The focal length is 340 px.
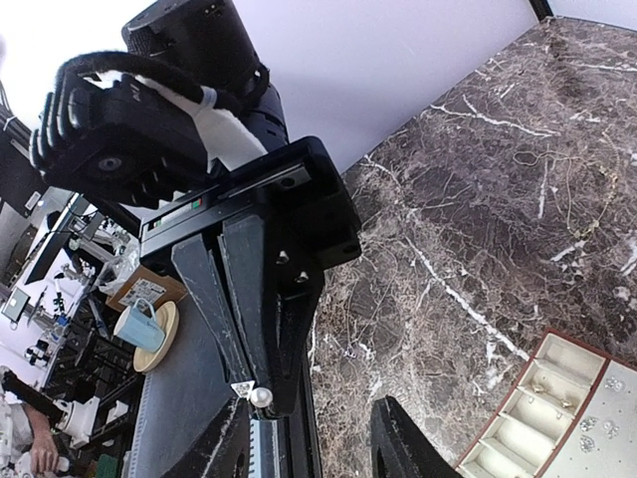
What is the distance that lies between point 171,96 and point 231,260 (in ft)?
0.210

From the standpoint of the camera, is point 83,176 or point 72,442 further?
point 72,442

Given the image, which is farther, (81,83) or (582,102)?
(582,102)

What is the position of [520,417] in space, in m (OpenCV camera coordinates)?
(0.165, 0.139, 0.207)

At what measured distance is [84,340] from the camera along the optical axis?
265.4 centimetres

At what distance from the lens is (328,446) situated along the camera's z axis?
0.313m

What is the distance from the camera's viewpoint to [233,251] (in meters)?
0.129

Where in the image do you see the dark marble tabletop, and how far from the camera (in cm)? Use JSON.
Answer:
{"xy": [478, 229], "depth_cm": 35.3}

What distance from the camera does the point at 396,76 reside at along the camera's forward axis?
58.6 cm

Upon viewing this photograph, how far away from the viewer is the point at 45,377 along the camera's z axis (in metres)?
2.180

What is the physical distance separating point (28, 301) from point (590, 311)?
3.743 m

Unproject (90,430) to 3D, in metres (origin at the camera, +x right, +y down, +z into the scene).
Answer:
(-0.618, 0.538, 0.721)

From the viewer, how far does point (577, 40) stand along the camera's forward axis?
38.1cm

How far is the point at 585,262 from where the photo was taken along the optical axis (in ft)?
0.780

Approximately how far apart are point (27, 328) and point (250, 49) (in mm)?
3696

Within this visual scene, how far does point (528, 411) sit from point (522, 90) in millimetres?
453

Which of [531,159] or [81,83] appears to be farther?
[531,159]

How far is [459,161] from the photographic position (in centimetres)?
44.0
